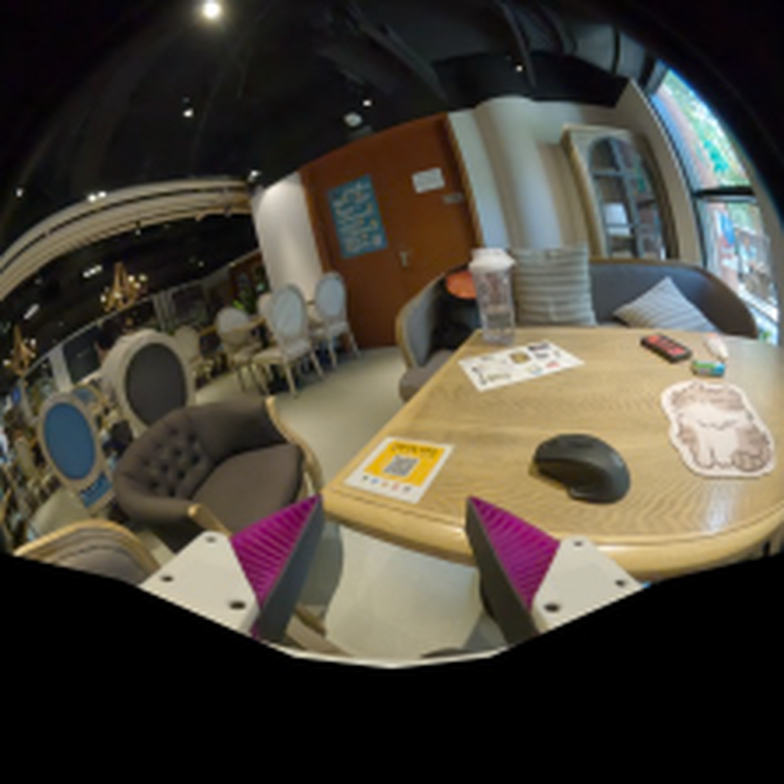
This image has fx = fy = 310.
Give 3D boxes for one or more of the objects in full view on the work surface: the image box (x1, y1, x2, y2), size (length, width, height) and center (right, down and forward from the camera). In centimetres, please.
- black computer mouse: [536, 434, 630, 504]; [10.3, 4.5, 4.0]; [19.0, 7.7, 25.0] cm

